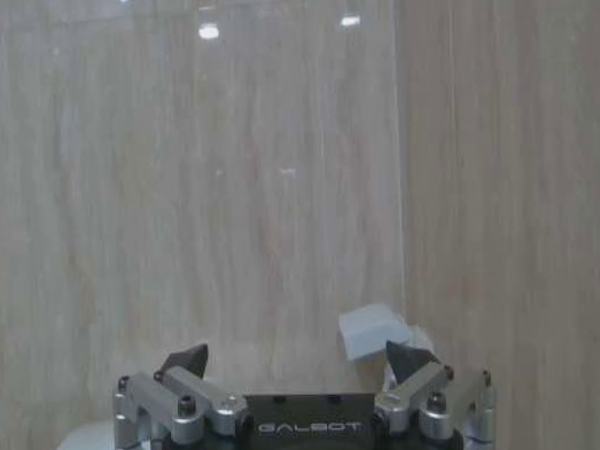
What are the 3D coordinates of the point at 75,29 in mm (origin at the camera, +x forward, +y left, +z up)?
(711, 438, 286)

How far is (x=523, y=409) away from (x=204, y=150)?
59.4 cm

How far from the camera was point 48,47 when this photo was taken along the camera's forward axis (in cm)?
70.9

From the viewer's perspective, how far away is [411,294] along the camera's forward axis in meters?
0.706

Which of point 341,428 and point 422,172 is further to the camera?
point 422,172

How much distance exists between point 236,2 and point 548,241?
2.011 ft

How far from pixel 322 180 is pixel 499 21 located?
38.4 cm

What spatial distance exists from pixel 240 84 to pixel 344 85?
0.202 meters

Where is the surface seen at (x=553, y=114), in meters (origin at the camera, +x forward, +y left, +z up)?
(0.327, -0.216, 0.071)

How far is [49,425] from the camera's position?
28.38 inches

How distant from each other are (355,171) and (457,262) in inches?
10.73

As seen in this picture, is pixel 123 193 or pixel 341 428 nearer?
pixel 341 428

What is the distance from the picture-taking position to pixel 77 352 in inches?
28.60

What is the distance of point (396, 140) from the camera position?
29.01 inches

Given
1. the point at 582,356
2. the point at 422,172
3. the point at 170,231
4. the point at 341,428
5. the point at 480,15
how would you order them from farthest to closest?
the point at 170,231, the point at 422,172, the point at 480,15, the point at 582,356, the point at 341,428

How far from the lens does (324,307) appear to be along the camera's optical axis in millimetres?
742

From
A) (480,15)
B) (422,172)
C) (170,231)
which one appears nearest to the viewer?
(480,15)

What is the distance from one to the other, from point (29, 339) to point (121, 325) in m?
0.190

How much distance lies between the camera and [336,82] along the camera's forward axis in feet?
2.394

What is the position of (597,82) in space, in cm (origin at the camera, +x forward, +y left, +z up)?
(28.3, -21.8, 7.9)

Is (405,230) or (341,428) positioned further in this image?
(405,230)

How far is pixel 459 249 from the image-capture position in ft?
1.658

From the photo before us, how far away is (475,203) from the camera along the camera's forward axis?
1.504 feet
